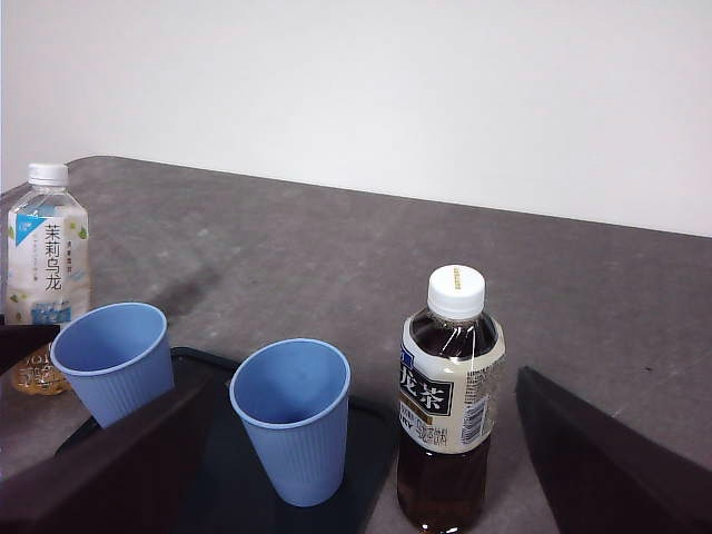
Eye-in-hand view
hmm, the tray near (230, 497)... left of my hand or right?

left

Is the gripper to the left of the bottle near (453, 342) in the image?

yep

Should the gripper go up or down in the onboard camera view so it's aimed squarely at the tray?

down

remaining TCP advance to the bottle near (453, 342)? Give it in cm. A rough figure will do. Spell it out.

fourteen centimetres

